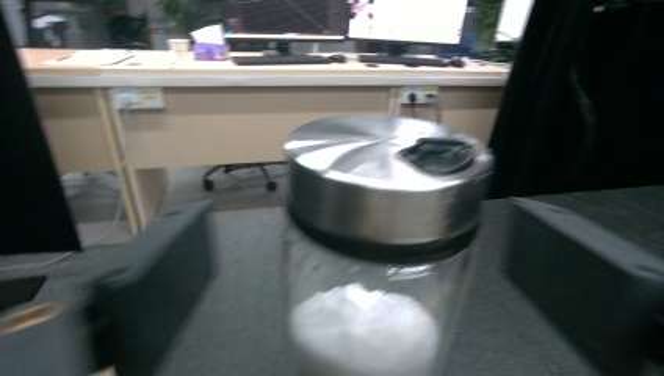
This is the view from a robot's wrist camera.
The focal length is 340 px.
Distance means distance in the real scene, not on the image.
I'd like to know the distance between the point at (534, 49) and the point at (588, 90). 0.22 metres.
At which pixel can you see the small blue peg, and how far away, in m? I don't see the small blue peg anywhere in the frame.
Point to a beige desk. (235, 118)
